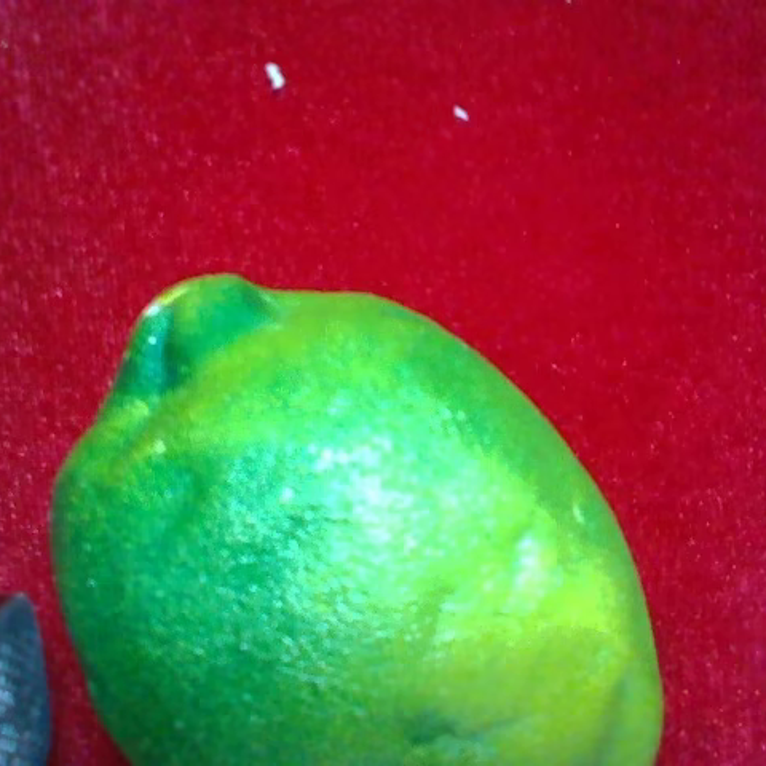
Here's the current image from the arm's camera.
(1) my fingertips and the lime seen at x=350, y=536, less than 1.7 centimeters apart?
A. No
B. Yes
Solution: A.
